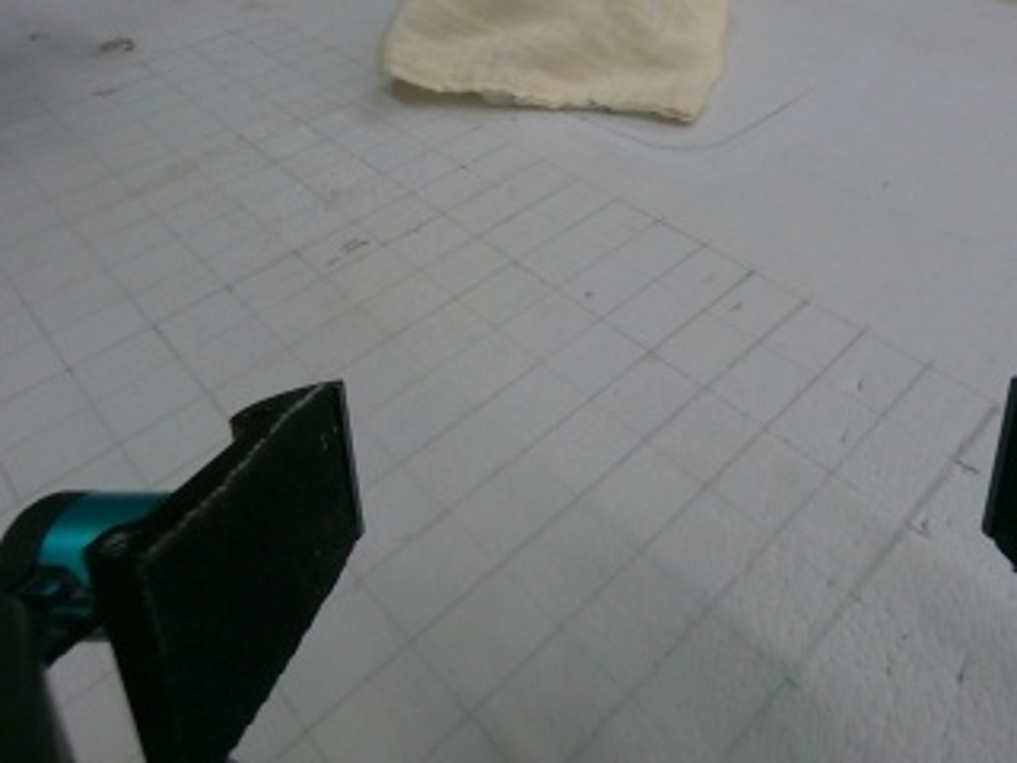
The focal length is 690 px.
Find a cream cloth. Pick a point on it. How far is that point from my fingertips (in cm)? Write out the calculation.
Where the fingertips would meet: pixel (651, 421), depth ≈ 11.2 cm
Cream cloth: pixel (589, 55), depth ≈ 30.6 cm
Ahead = object depth - fingertip depth = 30.6 - 11.2 = 19.4 cm
Right of the fingertips ≈ -1.2 cm
Down from the fingertips ≈ -15.1 cm
Distance = √(ahead² + right² + down²) = √(19.4² + (-1.2)² + (-15.1)²) = 24.6 cm
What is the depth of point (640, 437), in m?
0.172
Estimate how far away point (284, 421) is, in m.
0.077
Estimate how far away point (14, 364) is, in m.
0.198
